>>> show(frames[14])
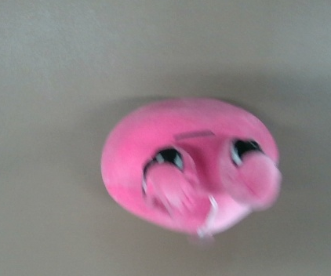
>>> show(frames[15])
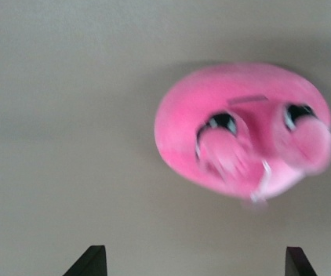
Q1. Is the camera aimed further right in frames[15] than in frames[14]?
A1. no

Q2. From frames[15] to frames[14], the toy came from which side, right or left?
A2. right

